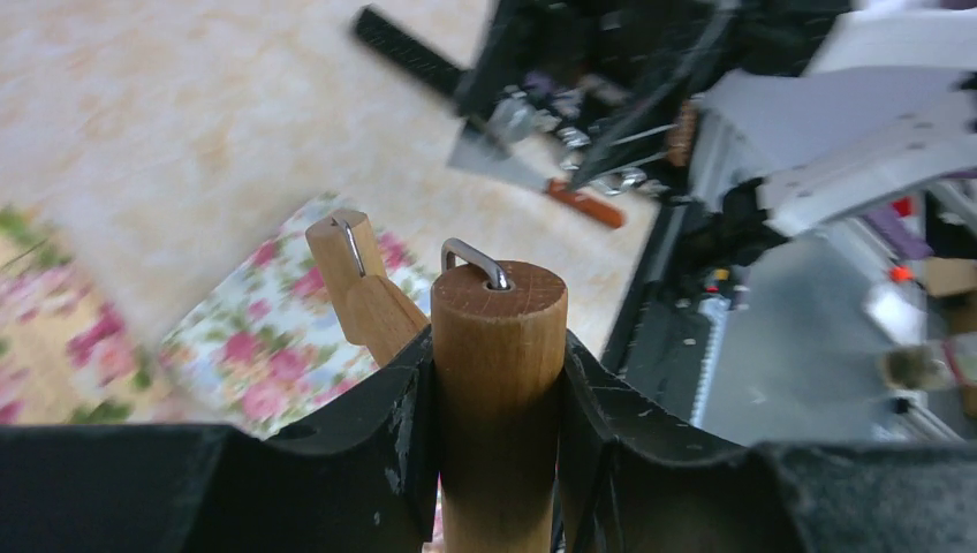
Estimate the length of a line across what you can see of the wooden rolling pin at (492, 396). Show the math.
Real size: about 2.7 cm
Edge pixels: (438, 396), (557, 396)
Size in pixels = 557 - 438 = 119 px
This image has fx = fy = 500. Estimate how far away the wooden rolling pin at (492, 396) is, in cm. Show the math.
Depth = focal length * real size / size in pixels = 500 * 2.7 / 119 = 11.3 cm
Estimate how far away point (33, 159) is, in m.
0.393
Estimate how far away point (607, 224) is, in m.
0.646
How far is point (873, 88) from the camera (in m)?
0.733
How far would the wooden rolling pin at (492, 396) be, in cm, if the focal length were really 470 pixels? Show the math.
Depth = focal length * real size / size in pixels = 470 * 2.7 / 119 = 10.7 cm
